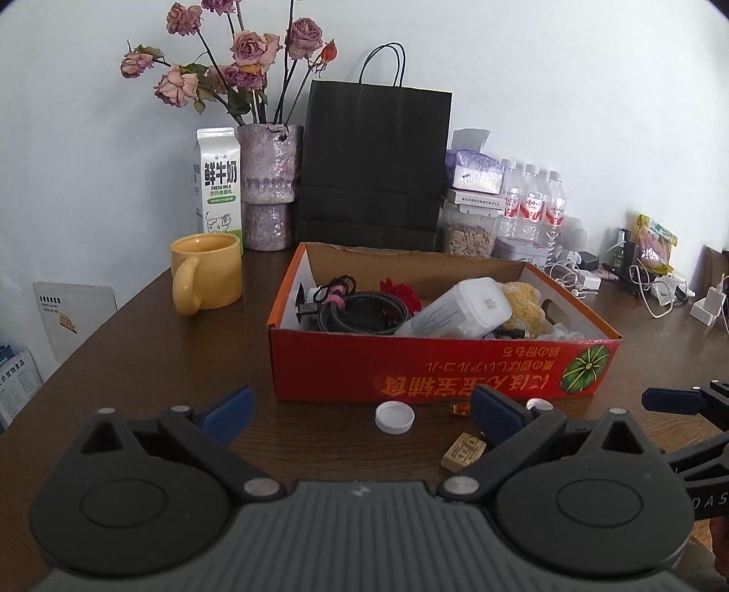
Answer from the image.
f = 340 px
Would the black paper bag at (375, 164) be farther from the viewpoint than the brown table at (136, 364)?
yes

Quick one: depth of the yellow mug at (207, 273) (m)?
approx. 0.372 m

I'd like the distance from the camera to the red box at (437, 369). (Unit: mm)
approx. 253 mm

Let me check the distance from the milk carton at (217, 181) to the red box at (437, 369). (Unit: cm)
approx. 46.4 cm

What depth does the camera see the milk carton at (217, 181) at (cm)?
approx. 50.4 cm

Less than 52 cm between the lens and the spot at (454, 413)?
yes

